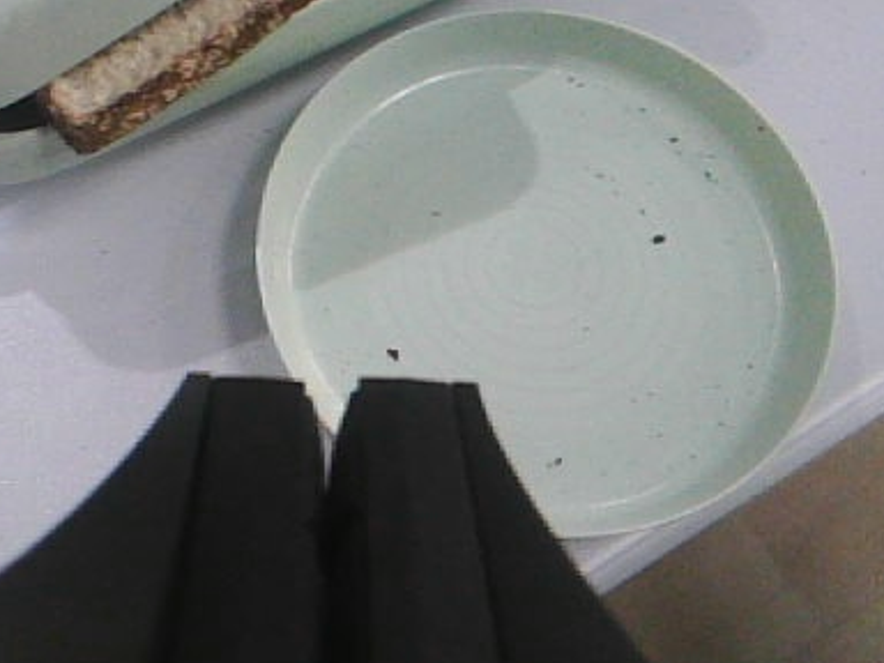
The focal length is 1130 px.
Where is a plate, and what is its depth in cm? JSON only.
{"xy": [532, 208], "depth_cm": 38.7}
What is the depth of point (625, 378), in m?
0.360
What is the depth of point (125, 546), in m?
0.083
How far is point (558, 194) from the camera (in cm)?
38.9
